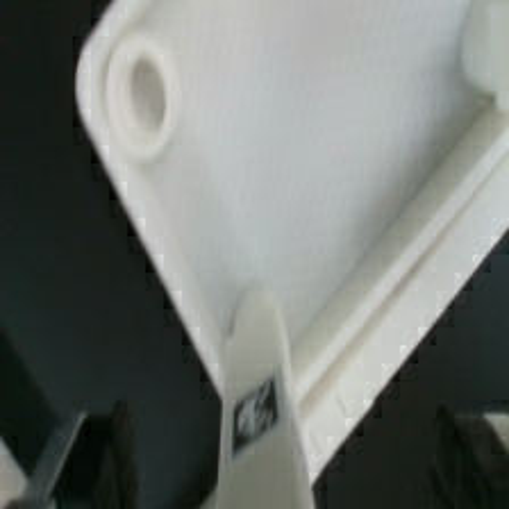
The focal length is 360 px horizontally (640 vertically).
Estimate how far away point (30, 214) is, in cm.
21.3
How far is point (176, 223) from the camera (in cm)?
21.7
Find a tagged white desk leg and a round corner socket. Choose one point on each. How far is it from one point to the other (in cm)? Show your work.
Tagged white desk leg: at (262, 464), depth ≈ 13.6 cm
Round corner socket: at (144, 92), depth ≈ 20.2 cm
Difference across the image ≈ 11.6 cm
Depth difference = 20.2 − 13.6 = 6.6 cm
Distance = √(difference across the image² + depth difference²) = √(11.6² + 6.6²) = 13.3 cm
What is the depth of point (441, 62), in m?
0.206
